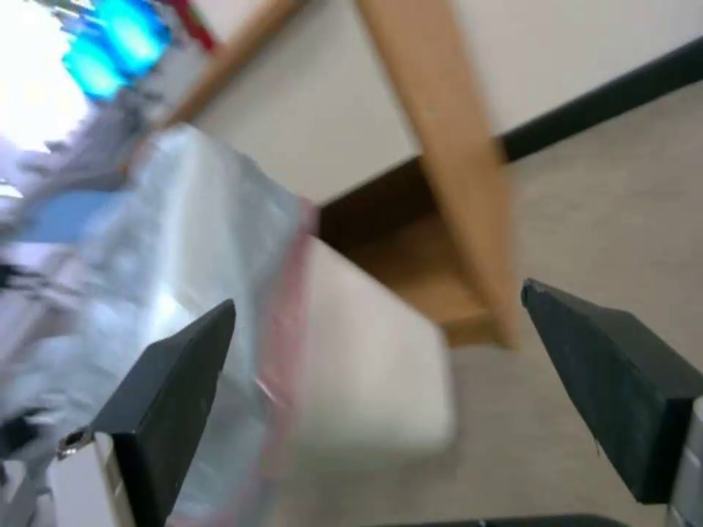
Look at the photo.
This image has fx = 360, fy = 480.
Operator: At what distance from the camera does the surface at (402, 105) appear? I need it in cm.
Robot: approx. 37.3 cm
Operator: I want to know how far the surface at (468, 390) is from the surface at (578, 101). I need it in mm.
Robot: approx. 461 mm
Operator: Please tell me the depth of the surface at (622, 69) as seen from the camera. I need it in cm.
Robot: approx. 61.2 cm
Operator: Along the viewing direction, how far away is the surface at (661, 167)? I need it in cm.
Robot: approx. 53.0 cm
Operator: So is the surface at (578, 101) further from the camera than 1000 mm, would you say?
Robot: no
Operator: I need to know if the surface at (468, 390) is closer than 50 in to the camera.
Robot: yes
